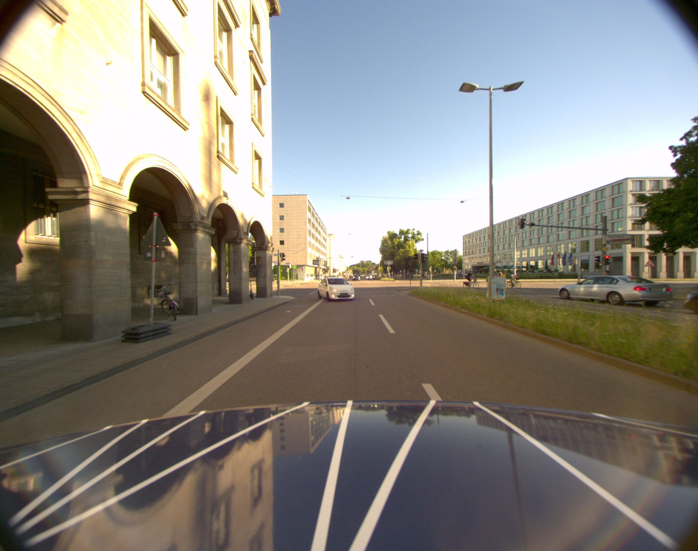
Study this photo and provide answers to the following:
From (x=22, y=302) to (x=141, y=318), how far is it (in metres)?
2.70

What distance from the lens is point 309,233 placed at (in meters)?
65.3

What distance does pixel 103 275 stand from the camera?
5640 mm

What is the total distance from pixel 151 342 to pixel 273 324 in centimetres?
363

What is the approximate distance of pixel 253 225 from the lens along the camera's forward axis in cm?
1508

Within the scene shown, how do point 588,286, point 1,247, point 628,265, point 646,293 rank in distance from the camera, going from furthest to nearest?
point 628,265, point 588,286, point 646,293, point 1,247

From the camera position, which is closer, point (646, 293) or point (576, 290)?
point (646, 293)

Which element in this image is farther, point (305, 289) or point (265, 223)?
point (305, 289)

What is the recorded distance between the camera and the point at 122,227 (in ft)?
20.0

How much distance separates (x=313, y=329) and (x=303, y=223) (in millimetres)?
60663

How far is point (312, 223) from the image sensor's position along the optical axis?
237 ft

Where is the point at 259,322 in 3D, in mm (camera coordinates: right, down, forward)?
(-3329, 1648, 9008)

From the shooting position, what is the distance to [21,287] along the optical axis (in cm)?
680

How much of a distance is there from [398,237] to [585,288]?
66336 mm

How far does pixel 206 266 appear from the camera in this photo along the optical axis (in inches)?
375

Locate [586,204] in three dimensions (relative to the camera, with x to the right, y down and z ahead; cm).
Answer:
(6262, -1965, 6488)

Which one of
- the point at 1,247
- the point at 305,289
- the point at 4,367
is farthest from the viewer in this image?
the point at 305,289

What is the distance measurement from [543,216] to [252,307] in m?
98.0

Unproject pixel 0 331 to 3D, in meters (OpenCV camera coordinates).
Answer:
(-9.08, 1.39, 6.36)

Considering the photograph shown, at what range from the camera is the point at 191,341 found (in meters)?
6.25

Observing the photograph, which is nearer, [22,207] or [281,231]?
[22,207]

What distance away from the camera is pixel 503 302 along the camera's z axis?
932 centimetres

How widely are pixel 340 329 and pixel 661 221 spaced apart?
96.1 feet
